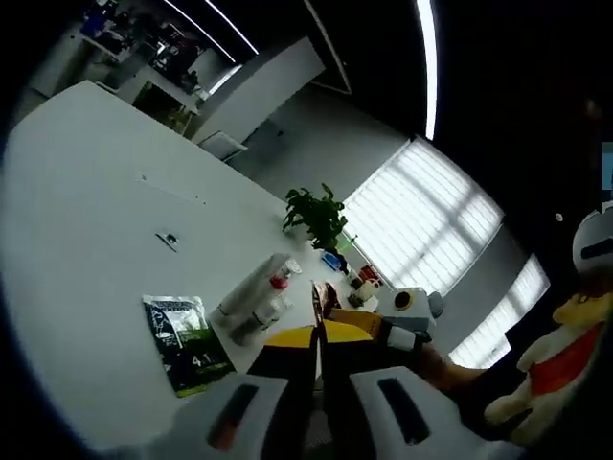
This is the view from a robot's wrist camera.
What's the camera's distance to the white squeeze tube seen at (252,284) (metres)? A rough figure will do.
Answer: About 0.3 meters.
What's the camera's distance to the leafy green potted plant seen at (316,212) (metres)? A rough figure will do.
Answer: About 1.0 meters.
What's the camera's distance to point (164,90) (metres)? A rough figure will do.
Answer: About 1.3 meters.
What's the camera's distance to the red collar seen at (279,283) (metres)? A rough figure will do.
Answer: About 0.3 meters.
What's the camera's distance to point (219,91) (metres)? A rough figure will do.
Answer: About 2.3 meters.
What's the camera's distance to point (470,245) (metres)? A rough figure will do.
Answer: About 1.9 meters.
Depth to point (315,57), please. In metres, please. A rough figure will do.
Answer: About 2.3 meters.
